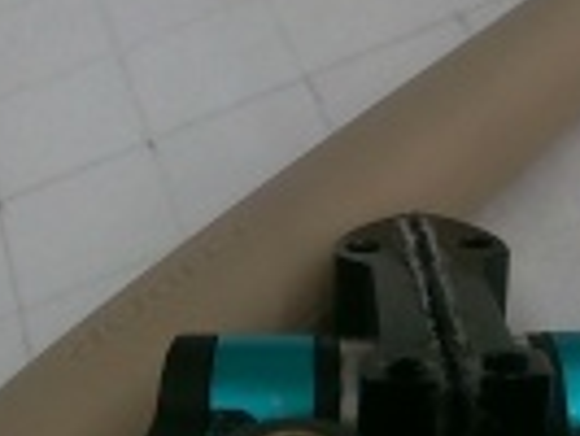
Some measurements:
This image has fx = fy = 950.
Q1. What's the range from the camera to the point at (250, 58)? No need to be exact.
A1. Somewhere near 6 in.

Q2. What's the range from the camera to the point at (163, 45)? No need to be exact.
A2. Somewhere near 6 in.

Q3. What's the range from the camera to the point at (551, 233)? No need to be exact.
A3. Somewhere near 5 in.

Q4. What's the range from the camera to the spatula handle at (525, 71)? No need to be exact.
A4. Somewhere near 4 in.

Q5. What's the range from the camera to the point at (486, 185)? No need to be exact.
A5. Somewhere near 4 in.

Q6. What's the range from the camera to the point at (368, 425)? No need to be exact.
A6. Somewhere near 3 in.

